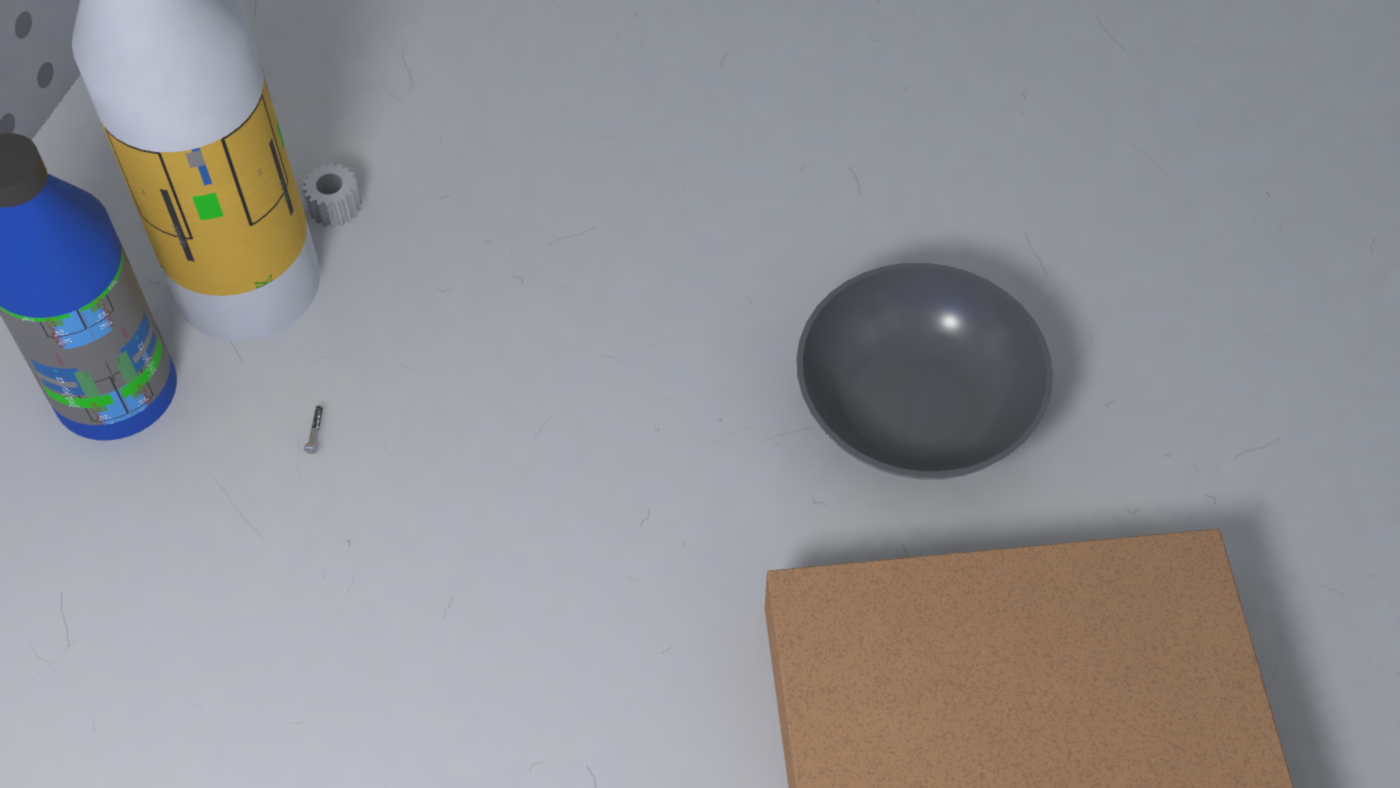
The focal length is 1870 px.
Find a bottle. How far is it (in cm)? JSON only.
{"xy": [76, 303], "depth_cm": 83.4}
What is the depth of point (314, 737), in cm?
84.1
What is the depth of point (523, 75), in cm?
105.2
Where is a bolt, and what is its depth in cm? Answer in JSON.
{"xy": [314, 432], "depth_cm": 92.1}
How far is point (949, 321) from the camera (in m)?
0.947
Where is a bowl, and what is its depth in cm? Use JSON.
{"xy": [924, 370], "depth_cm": 94.1}
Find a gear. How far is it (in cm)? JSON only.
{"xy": [332, 195], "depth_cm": 98.2}
